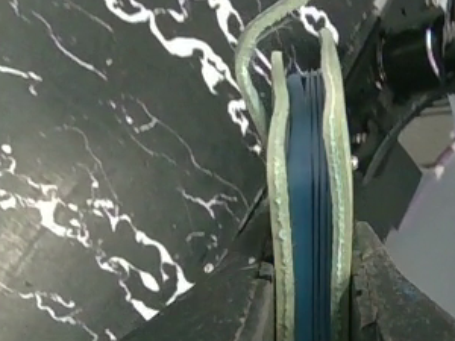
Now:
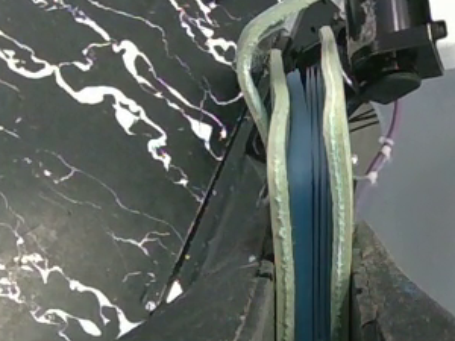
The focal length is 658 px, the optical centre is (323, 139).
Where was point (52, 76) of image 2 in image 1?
[146, 22]
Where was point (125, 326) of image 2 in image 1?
[181, 285]
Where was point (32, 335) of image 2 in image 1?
[94, 280]
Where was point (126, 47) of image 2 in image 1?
[221, 3]
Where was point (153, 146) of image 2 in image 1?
[234, 108]
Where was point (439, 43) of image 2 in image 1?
out of view
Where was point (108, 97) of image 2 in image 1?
[197, 52]
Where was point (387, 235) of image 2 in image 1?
[443, 233]
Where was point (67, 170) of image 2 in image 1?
[148, 120]
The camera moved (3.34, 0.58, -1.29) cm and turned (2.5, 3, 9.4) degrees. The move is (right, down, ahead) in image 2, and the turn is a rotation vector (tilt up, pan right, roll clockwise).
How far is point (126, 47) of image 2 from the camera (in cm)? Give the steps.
Same point in image 1: (221, 3)
Lens distortion: small
With the camera's turn undone = (221, 3) rotated by (-2.5, -3, -9.4) degrees = (168, 53)
Shift in x = 168 - 126 = 42 px
Pixels from centre = 168 - 323 = -155 px
Depth = (focal length * move right - pixels from centre * move ahead) / shift = (658 * 3.34 - (-155) * (-1.29)) / 42 = (2197.72 - 199.95) / 42 = 1997.77 / 42 = 47.6 cm
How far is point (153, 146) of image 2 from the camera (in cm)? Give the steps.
Same point in image 1: (234, 108)
Lens distortion: small
With the camera's turn undone = (234, 108) rotated by (-2.5, -3, -9.4) degrees = (197, 154)
Shift in x = 197 - 153 = 44 px
Pixels from centre = 197 - 323 = -126 px
Depth = (focal length * move right - pixels from centre * move ahead) / shift = (658 * 3.34 - (-126) * (-1.29)) / 44 = (2197.72 - 162.54) / 44 = 2035.18 / 44 = 46.3 cm
